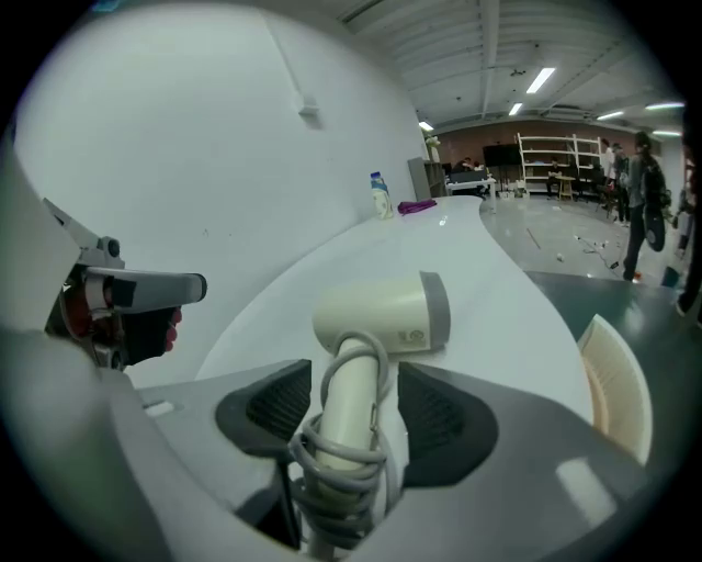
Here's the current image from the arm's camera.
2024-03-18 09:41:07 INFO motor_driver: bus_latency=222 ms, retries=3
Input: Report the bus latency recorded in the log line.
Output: The bus latency recorded is 222 ms.
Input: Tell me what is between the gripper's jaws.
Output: The handle of a hair dryer, with its cord wrapped around it, is between the jaws.
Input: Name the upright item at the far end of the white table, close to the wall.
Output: It looks like a small bottle with a blue cap.
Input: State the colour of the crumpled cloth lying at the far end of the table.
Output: Purple
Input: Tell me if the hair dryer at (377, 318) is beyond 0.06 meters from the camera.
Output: yes
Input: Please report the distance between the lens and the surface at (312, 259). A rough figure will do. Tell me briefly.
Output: The depth is 0.52 meters.
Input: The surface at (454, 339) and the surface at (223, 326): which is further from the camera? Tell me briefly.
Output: The surface at (223, 326) is further away.
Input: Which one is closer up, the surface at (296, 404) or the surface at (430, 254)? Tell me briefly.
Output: It's the surface at (296, 404).
